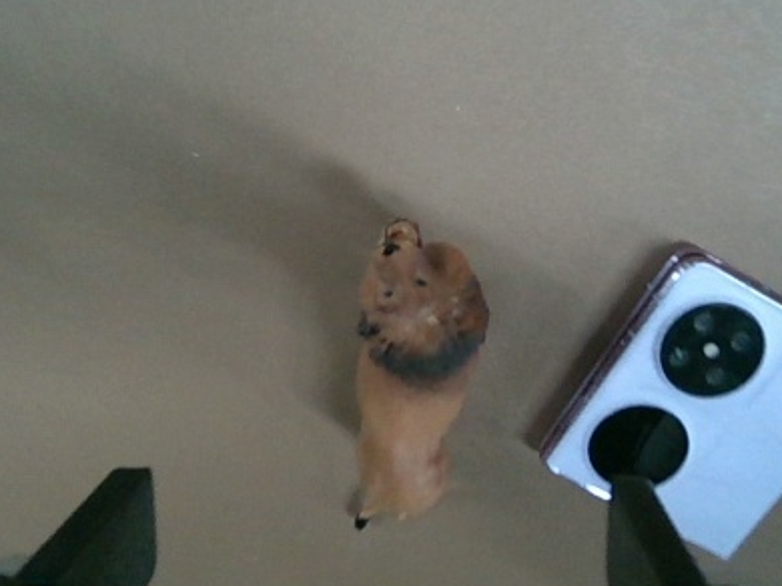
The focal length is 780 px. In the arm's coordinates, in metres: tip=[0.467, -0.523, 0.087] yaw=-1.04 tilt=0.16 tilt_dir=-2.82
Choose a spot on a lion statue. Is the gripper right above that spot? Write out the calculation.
Lion statue: pixel (416, 386)
Where the gripper would land: (396, 435)
Offset right in the picture ≈ 0.007 m
Offset up in the picture ≈ 0.017 m
Picture right, in the arm's axes = (cos(yaw), sin(yaw)) = (cos(-1.04), sin(-1.04)) = (0.506, -0.862)
Picture up, in the arm's axes = (-sin(yaw), cos(yaw)) = (0.862, 0.506)
Move = offset right × picture right + offset up × picture up = 0.007 × (0.506, -0.862) + 0.017 × (0.862, 0.506) = (0.018, 0.003) m
New position = tip + move = (0.467, -0.523) + (0.018, 0.003) = (0.485, -0.520) m
Distance to move = √(0.018² + 0.003²) = 0.018 m
Lined up (within 0.02 m)? 0.018 < 0.02, so yes
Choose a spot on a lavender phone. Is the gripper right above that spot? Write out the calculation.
Lavender phone: pixel (716, 394)
Where the gripper would land: (396, 435)
Offset right in the picture ≈ 0.095 m
Offset up in the picture ≈ -0.007 m, after correcting for the viewing angle (in raw pixels, the point is above the landing spot)
Picture right, in the arm's axes = (cos(yaw), sin(yaw)) = (cos(-1.04), sin(-1.04)) = (0.506, -0.862)
Picture up, in the arm's axes = (-sin(yaw), cos(yaw)) = (0.862, 0.506)
Move = offset right × picture right + offset up × picture up = 0.095 × (0.506, -0.862) + (-0.007) × (0.862, 0.506) = (0.042, -0.085) m
New position = tip + move = (0.467, -0.523) + (0.042, -0.085) = (0.509, -0.608) m
Distance to move = √(0.042² + (-0.085)²) = 0.095 m
Lined up (within 0.02 m)? 0.095 ≥ 0.02, so no
